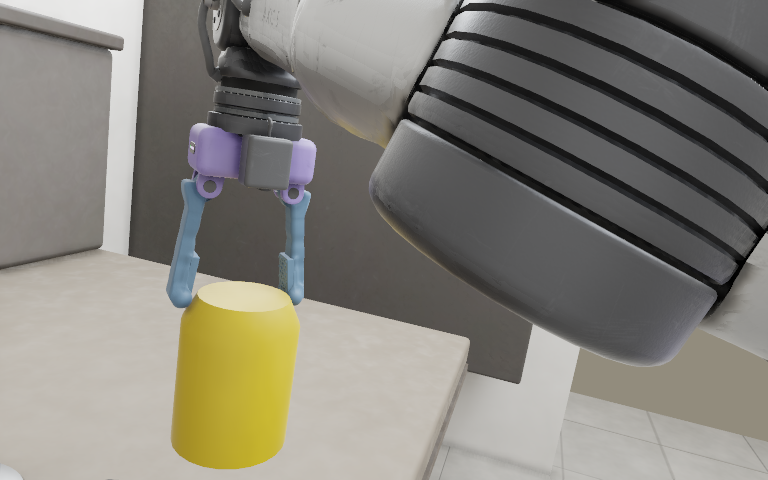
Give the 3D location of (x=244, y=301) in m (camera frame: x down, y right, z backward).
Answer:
(0.046, -0.104, -0.414)

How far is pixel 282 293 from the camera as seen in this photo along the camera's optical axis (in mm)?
446

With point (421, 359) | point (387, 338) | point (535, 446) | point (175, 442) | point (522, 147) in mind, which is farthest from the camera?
point (535, 446)

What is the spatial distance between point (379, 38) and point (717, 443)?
3129 mm

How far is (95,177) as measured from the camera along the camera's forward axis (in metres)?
1.55

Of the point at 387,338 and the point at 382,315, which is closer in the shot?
the point at 387,338

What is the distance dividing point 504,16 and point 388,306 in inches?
64.99

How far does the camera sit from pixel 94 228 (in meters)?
1.59

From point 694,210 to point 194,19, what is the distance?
1.94 metres

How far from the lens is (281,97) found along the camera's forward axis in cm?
39.3

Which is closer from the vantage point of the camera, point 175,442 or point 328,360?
point 175,442

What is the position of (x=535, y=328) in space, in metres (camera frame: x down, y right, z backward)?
(0.335, 0.574, -2.101)

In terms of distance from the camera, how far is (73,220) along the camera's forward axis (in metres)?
1.51

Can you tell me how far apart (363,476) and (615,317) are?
2.388 feet

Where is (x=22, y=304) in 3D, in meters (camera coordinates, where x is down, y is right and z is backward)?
(0.135, -0.759, -1.163)

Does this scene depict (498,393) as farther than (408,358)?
Yes

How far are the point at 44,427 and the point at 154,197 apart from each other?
127.5 centimetres

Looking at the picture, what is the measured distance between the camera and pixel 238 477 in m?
0.72

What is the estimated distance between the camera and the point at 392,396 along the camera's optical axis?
101.0 cm

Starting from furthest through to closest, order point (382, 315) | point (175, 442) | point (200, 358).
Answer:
point (382, 315) > point (175, 442) > point (200, 358)

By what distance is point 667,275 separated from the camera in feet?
0.37

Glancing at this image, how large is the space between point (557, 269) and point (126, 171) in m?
2.03

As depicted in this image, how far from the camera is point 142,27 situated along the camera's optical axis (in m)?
1.84
